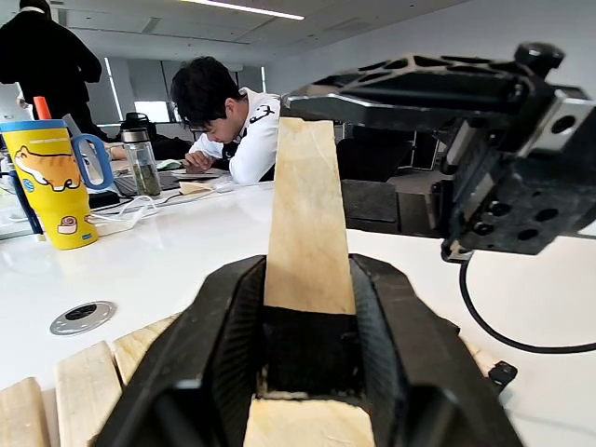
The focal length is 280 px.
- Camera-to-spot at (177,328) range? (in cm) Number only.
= 6.2
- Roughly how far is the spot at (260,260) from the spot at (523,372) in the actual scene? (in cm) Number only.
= 23.9
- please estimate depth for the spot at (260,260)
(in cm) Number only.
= 8.9
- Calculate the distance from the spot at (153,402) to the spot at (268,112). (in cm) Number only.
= 103.3
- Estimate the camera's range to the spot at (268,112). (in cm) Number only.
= 96.1
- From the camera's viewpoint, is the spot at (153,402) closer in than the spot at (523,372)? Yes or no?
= yes
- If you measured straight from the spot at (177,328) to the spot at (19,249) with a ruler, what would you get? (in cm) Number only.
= 66.1
